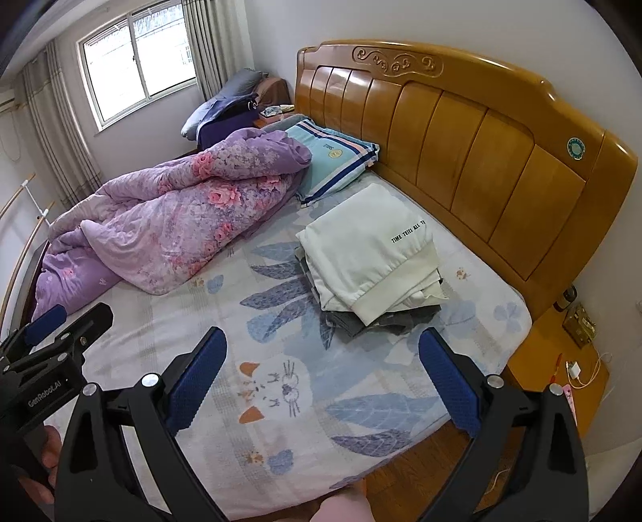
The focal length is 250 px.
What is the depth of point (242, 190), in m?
0.787
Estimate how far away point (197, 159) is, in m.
0.751
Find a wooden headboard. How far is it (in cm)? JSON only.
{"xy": [461, 133], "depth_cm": 52.2}
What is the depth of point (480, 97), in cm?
41.2
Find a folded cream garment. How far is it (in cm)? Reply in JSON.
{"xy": [369, 257], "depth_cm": 55.8}
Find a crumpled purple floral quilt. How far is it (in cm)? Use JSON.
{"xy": [168, 217], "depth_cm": 76.0}
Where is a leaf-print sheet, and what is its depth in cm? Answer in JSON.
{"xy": [289, 304], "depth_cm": 67.9}
